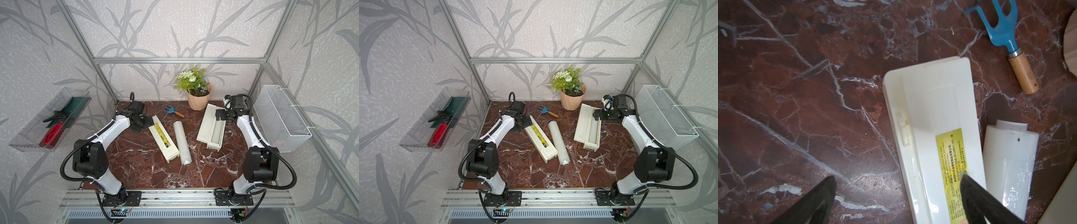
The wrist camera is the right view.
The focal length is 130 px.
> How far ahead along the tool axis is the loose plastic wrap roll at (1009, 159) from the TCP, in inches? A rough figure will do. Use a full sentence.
Looking down the gripper's axis, the fingertips are behind the loose plastic wrap roll at (1009, 159) by 3 inches.
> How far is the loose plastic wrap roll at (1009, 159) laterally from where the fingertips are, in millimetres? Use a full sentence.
Relative to the jaws, the side-to-side position of the loose plastic wrap roll at (1009, 159) is 175 millimetres to the right.
